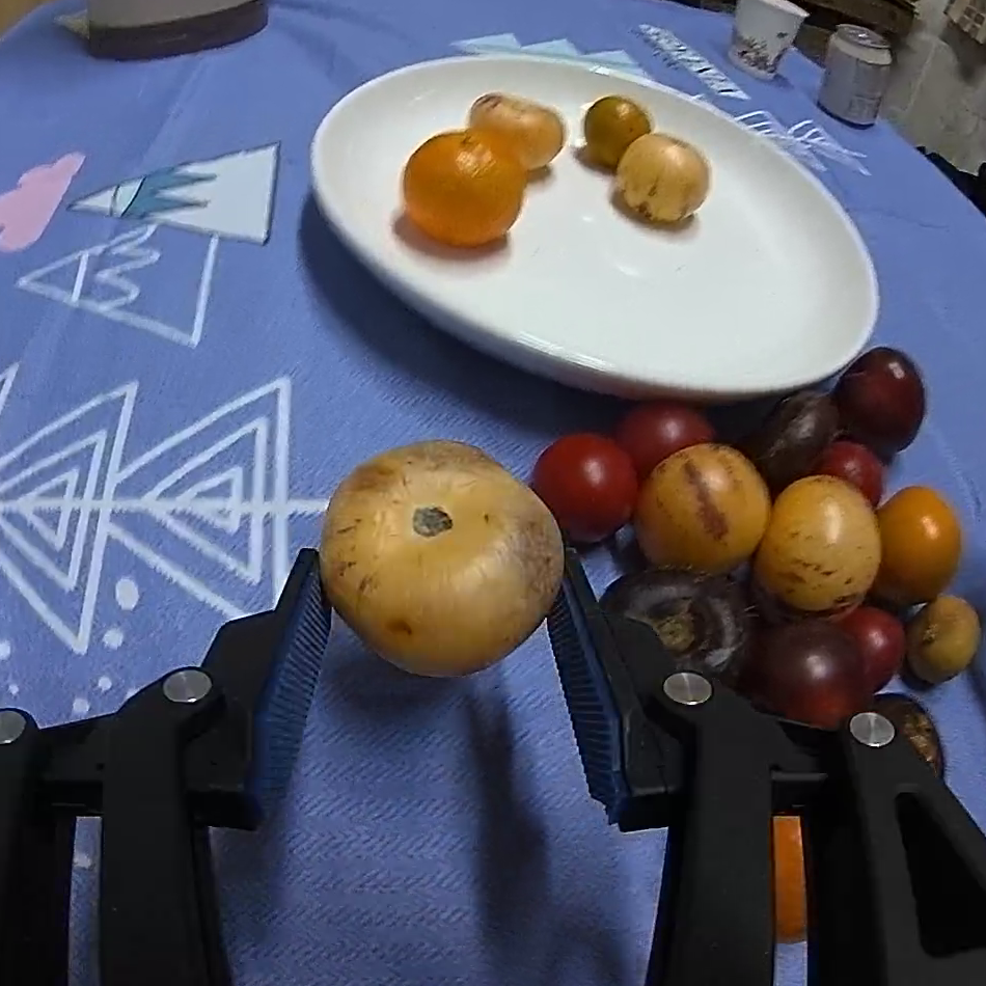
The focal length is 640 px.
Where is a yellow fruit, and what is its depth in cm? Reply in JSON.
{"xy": [443, 555], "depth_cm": 10.0}
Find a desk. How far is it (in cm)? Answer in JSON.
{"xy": [23, 322], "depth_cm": 21.4}
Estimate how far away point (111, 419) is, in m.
0.190
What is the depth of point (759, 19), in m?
0.475
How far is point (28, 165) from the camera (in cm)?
28.9
